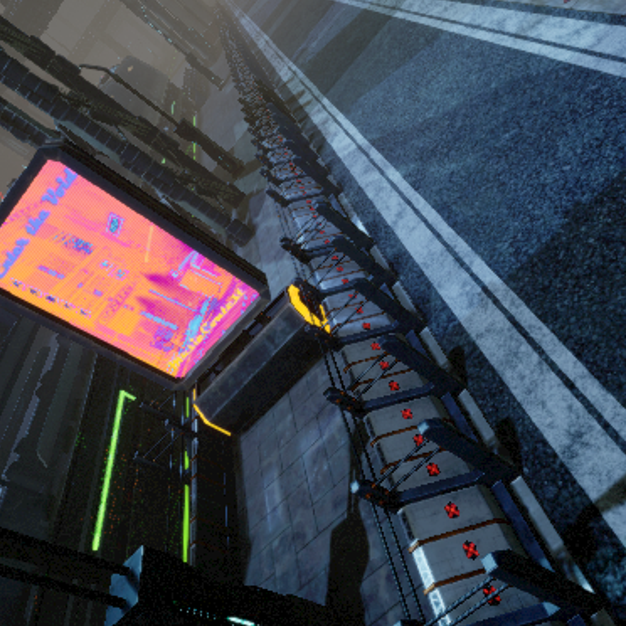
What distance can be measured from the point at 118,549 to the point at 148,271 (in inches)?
317

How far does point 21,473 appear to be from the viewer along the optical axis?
9769mm

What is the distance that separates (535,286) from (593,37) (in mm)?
4166

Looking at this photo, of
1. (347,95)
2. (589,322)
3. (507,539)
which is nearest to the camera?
(507,539)

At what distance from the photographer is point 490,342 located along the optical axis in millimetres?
6181

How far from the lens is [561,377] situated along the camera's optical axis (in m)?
5.31

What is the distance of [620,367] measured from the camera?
4.91m

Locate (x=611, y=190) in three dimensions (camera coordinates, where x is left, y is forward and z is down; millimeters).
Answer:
(-3328, 5921, -1378)

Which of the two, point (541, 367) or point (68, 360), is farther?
point (68, 360)

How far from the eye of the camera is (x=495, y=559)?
11.7 feet

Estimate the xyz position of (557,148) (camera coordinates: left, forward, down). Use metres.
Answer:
(-3.19, 6.89, -2.16)

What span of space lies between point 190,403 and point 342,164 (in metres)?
6.04

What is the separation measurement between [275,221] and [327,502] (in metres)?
7.83

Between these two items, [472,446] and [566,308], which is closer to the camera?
[472,446]

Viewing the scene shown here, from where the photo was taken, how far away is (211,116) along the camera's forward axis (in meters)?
27.6

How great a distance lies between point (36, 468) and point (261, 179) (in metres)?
9.39

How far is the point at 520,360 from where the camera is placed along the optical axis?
575 centimetres

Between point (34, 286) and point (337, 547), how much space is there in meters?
8.80

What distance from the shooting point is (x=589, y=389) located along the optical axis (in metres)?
5.03

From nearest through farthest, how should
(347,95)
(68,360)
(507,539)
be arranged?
(507,539) → (68,360) → (347,95)

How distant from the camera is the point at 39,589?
665cm

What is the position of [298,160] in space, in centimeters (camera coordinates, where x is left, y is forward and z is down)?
(28, 1048, -305)

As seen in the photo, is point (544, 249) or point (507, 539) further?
point (544, 249)
